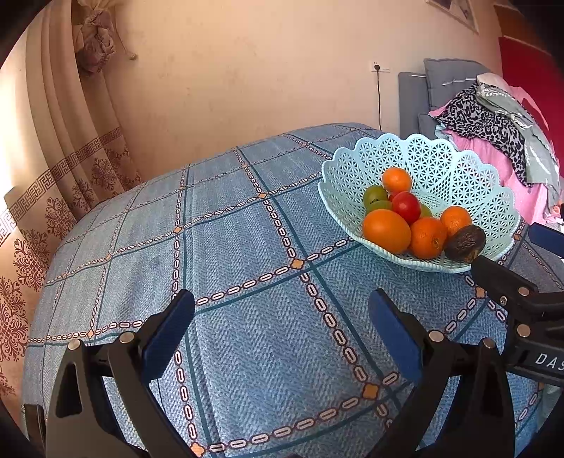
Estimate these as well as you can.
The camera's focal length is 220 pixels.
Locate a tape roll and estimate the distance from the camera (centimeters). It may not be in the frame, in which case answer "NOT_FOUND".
NOT_FOUND
